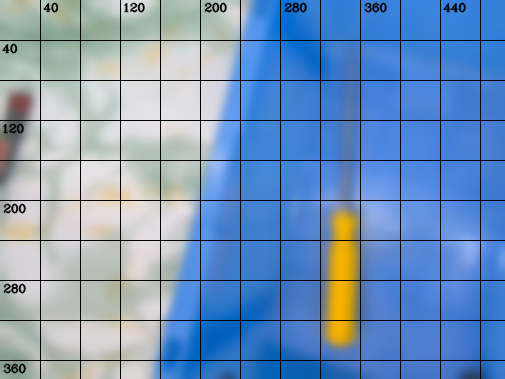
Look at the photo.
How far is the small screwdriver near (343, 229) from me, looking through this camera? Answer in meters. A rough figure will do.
around 0.28 metres
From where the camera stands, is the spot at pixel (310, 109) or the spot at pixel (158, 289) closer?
the spot at pixel (310, 109)
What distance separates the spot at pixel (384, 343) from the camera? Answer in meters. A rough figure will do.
around 0.28 metres
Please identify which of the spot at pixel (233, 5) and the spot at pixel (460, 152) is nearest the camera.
the spot at pixel (460, 152)
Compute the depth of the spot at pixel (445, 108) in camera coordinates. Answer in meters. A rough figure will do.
around 0.27 metres
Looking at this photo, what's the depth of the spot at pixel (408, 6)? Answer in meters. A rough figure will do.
around 0.21 metres
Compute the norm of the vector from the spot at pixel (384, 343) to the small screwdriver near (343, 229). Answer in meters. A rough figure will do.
around 0.07 metres
